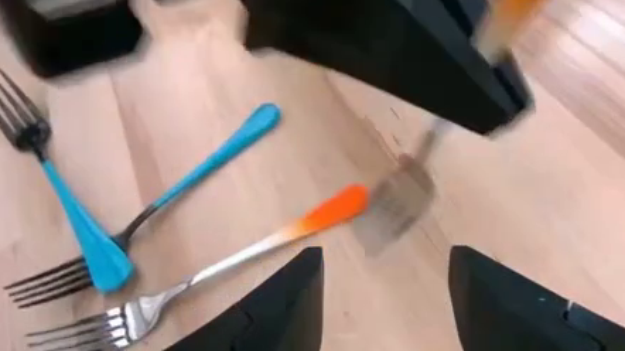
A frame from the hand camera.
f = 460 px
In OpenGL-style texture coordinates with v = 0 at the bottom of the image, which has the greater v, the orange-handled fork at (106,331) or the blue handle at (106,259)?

the blue handle

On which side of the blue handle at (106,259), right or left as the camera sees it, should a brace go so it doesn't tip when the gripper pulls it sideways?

right

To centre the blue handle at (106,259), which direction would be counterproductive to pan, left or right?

right

